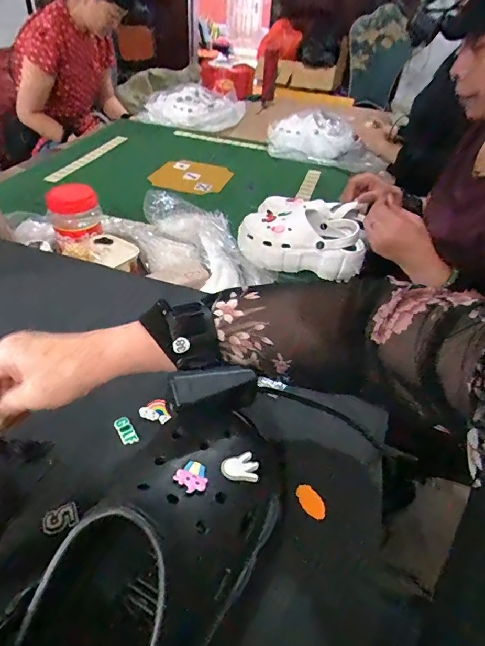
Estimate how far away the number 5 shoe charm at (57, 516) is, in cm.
32.6
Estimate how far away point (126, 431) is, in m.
0.387
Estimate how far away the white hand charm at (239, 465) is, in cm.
29.1
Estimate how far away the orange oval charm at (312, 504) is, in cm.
34.7
